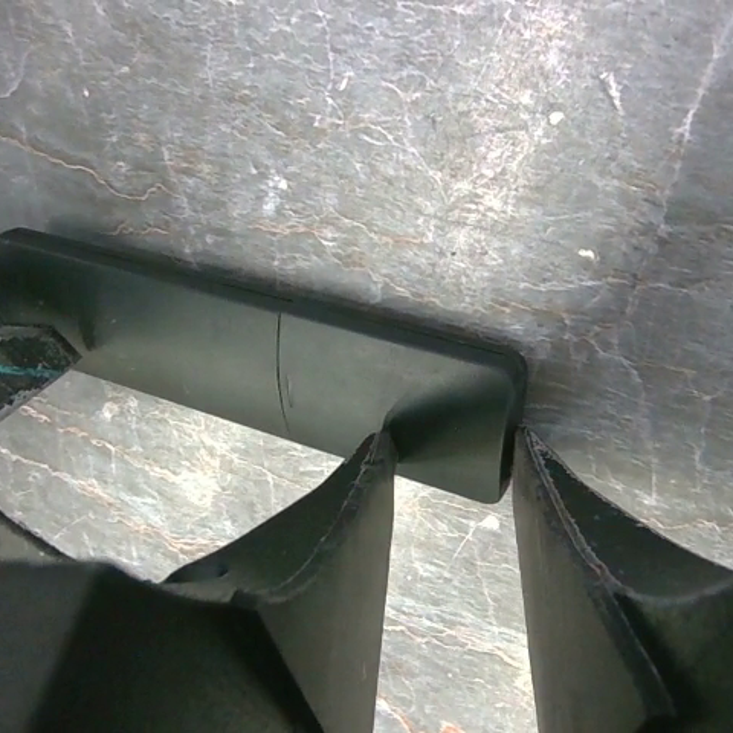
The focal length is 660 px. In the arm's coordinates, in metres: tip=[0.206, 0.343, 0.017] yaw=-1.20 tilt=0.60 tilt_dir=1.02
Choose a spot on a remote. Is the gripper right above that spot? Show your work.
Remote: at (272, 359)
Where the gripper would land: (451, 444)
Gap right in the image: about -0.046 m
Gap up in the image: about 0.014 m
Image right, in the arm's axes = (cos(yaw), sin(yaw)) = (cos(-1.20), sin(-1.20)) = (0.362, -0.932)
Image up, in the arm's axes = (-sin(yaw), cos(yaw)) = (0.932, 0.362)
Move = gap right * image right + gap up * image up = -0.046 * (0.362, -0.932) + 0.014 * (0.932, 0.362) = (-0.004, 0.048) m
Target = tip + move = (0.206, 0.343) + (-0.004, 0.048) = (0.202, 0.391) m
Length of the move = sqrt((-0.004)^2 + 0.048^2) = 0.048 m
Lined up (within 0.02 m)? 0.048 >= 0.02, so no
